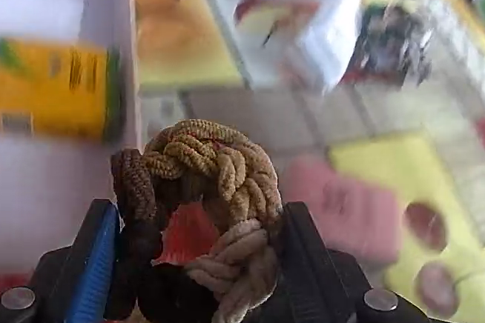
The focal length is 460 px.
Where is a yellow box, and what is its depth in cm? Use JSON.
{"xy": [54, 89], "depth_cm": 23.4}
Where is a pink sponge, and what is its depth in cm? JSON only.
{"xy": [343, 215], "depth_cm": 22.9}
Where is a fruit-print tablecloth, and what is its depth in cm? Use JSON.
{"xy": [417, 170], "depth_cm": 30.3}
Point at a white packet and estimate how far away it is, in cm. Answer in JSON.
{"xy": [321, 22], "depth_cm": 32.3}
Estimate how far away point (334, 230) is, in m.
0.222
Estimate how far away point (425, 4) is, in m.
0.446
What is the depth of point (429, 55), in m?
0.396
